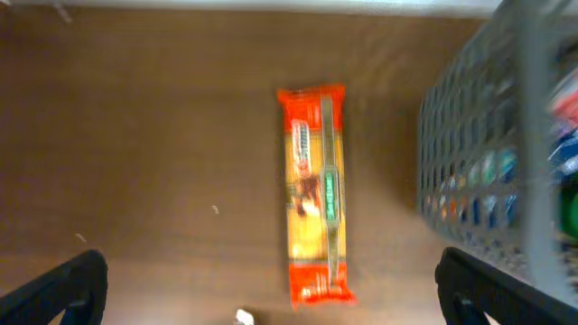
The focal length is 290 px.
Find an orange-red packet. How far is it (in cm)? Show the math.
Location: (312, 105)
Opposite edges: (310, 88), (323, 302)
Size in pixels = sqrt((323 - 310)^2 + (302 - 88)^2) = 214 px
Actual size: about 30.6 cm
Distance from the camera = focal length * actual size / size in pixels = 290 * 30.6 / 214 = 41.5 cm
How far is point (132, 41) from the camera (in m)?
0.484
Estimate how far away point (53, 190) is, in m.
0.455
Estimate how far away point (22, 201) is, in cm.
45.3
